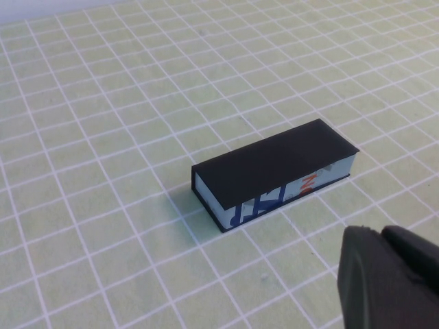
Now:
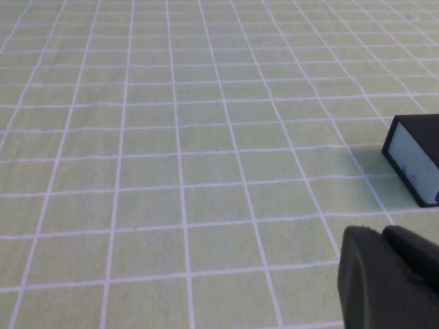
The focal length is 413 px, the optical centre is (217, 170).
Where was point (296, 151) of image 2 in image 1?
[126, 209]
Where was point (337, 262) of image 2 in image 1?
[168, 303]
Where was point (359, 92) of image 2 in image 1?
[168, 131]
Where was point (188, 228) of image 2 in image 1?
[50, 316]
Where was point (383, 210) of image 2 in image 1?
[197, 244]
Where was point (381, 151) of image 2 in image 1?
[191, 189]
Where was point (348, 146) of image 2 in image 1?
[167, 191]
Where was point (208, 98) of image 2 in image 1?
[39, 173]
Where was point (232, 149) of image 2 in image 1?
[71, 223]
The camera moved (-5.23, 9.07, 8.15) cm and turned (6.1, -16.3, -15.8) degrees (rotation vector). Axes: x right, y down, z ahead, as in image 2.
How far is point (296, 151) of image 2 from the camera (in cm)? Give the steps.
Match in image 1: (126, 209)
Lens distortion: small
With the camera's turn undone = (126, 209) rotated by (-6.1, 16.3, 15.8) degrees = (230, 242)
Parallax in y = 242 - 151 = 91 px
Pixels from centre = 242 - 170 = 72 px
Depth = (focal length * move down - pixels from centre * move ahead) / parallax = (413 * 9.07 - 72 * 8.15) / 91 = (3745.91 - 586.8) / 91 = 3159.11 / 91 = 34.7 cm
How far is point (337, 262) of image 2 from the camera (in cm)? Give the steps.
Match in image 1: (168, 303)
Lens distortion: small
With the camera's turn undone = (168, 303) rotated by (-6.1, 16.3, 15.8) degrees = (243, 349)
Parallax in x = 243 - 337 = -94 px
Pixels from centre = 243 - 217 = 26 px
Depth = (focal length * move right - pixels from centre * move ahead) / parallax = (413 * (-5.23) - 26 * 8.15) / (-94) = (-2159.99 - 211.9) / (-94) = -2371.89 / (-94) = 25.2 cm
